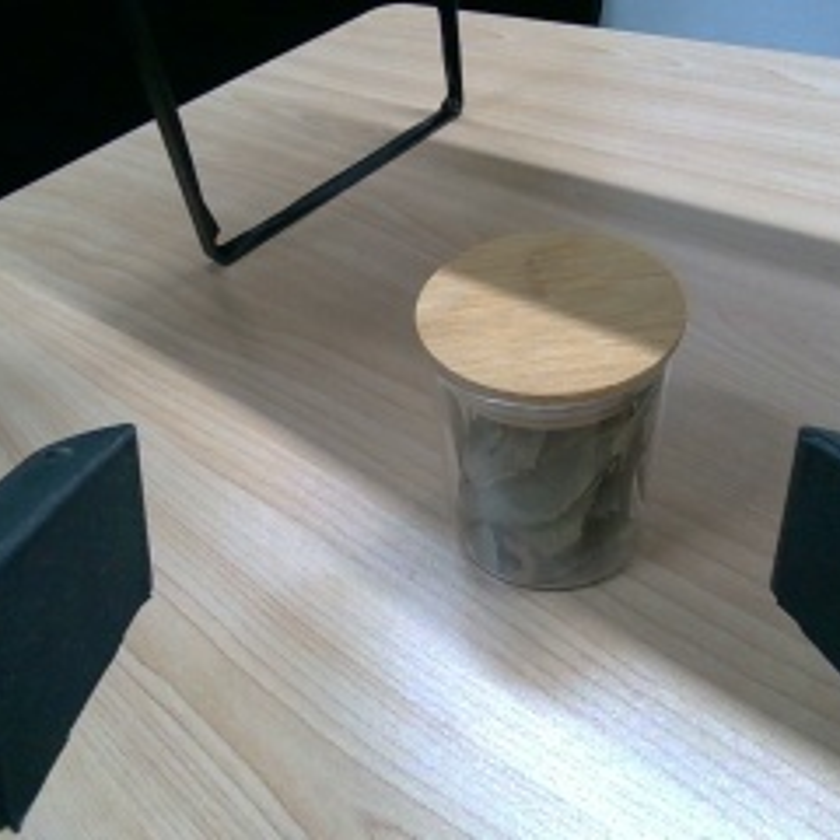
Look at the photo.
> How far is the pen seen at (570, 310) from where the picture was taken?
no pen visible
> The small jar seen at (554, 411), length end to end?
102 mm
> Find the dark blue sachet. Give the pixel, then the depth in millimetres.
not in this picture
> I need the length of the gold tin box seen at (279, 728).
gold tin box not visible
